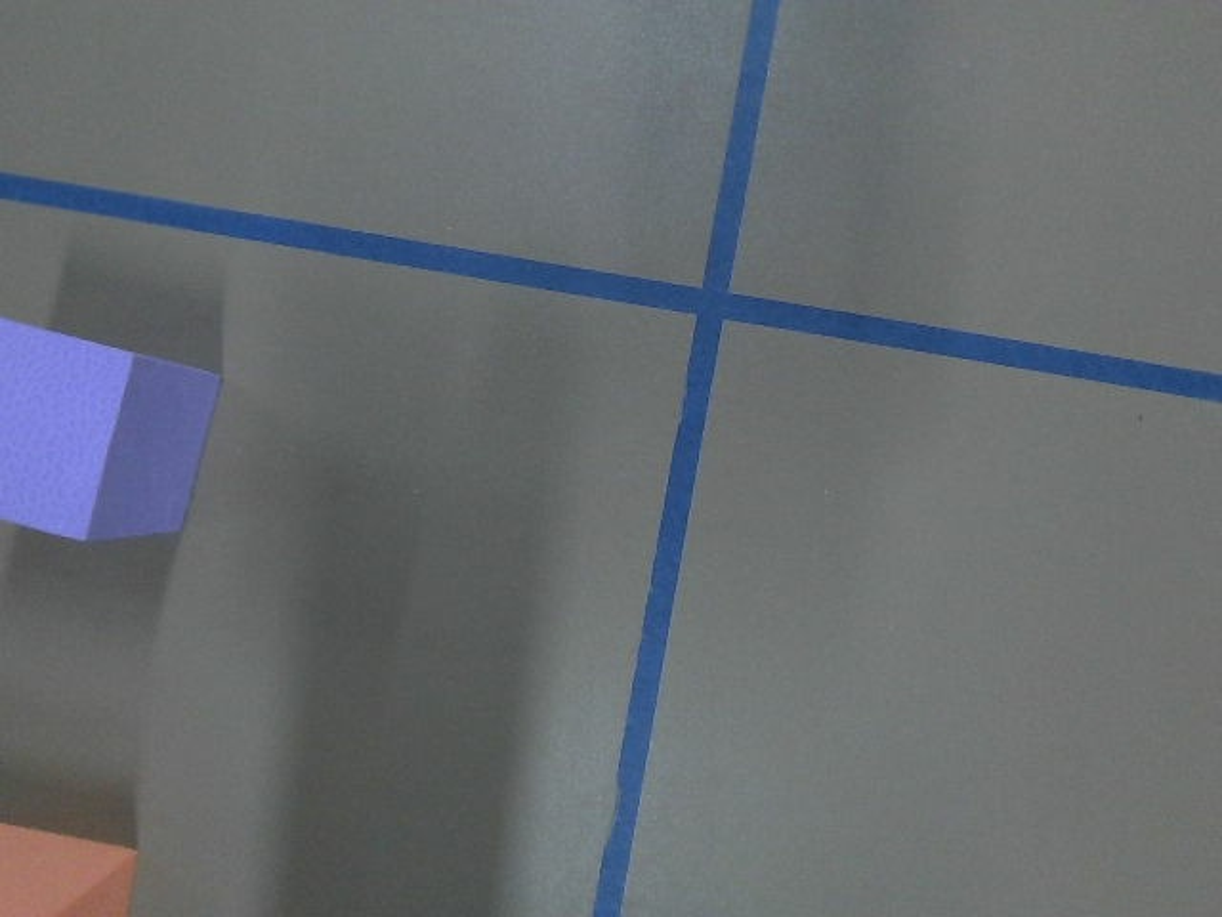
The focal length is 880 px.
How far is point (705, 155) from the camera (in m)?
0.33
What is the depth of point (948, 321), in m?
0.33
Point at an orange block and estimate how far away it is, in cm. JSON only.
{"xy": [52, 874], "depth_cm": 30.2}
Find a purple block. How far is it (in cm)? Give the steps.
Location: (104, 425)
Opposite edges: (63, 536), (111, 349)
Span in pixels = √((111 - 63)² + (536 - 349)²) = 193 px
Physical span ≈ 6.0 cm
Distance = focal length · physical span / span in pixels = 880 · 6.0 / 193 = 27.4 cm
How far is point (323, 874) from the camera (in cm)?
32.9
